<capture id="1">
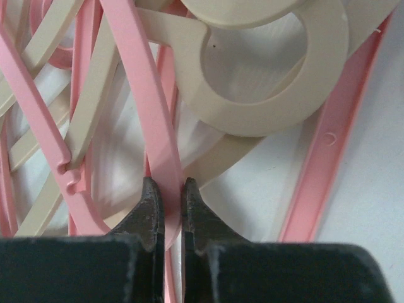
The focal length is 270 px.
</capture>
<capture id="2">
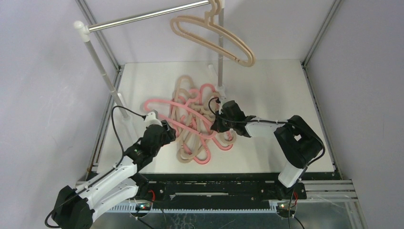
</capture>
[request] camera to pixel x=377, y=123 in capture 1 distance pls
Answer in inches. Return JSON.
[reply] {"result_in": 5.2}
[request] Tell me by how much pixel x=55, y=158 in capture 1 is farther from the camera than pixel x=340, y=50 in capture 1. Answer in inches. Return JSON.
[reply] {"result_in": 1.6}
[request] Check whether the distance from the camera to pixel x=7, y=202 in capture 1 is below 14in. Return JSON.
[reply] {"result": true}
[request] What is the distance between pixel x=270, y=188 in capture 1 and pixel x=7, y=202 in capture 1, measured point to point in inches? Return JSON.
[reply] {"result_in": 7.9}
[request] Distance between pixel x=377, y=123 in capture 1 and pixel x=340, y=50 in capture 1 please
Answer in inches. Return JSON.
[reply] {"result_in": 1.6}
